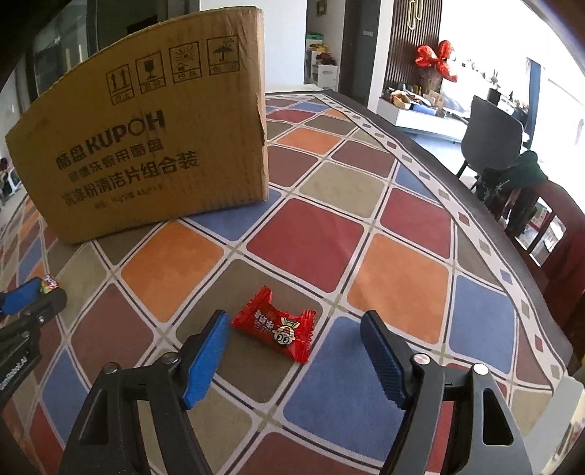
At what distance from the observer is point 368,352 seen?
9.9cm

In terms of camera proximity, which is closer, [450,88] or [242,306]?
[242,306]

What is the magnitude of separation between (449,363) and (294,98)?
1.722 ft

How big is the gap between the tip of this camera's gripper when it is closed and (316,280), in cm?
2.4

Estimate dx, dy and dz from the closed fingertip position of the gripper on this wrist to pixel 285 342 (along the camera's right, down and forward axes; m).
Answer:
(-0.006, 0.009, -0.024)

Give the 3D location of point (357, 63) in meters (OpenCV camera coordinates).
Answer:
(0.841, -2.584, 2.201)

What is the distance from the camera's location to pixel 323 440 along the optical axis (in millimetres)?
80

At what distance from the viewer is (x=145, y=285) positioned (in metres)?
0.131

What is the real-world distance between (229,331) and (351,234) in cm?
10.8

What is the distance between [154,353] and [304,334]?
9.0 centimetres

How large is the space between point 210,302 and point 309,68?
13.155 ft

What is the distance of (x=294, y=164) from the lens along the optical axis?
0.223 meters

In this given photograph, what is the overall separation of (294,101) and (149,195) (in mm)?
385

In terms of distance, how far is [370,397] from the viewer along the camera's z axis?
0.308ft

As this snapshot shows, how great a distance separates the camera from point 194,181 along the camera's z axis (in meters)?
0.144

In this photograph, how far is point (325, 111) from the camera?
348 millimetres

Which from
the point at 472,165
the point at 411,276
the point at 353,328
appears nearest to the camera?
the point at 353,328

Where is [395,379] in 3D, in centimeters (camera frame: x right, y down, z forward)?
(3.6, 4.7, 6.7)

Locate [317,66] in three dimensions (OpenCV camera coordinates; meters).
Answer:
(0.325, -2.805, 2.547)

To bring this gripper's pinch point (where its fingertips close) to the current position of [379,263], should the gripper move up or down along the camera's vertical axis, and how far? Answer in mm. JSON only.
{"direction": "up", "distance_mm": 28}

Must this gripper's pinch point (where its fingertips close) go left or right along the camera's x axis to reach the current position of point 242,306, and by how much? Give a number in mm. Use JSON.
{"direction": "left", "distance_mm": 32}

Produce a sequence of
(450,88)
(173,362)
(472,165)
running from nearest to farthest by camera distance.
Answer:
(173,362), (472,165), (450,88)

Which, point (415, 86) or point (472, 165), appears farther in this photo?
point (415, 86)

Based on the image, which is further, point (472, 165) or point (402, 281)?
point (472, 165)

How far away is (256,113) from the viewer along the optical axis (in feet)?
0.383

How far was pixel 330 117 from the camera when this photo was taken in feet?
1.079
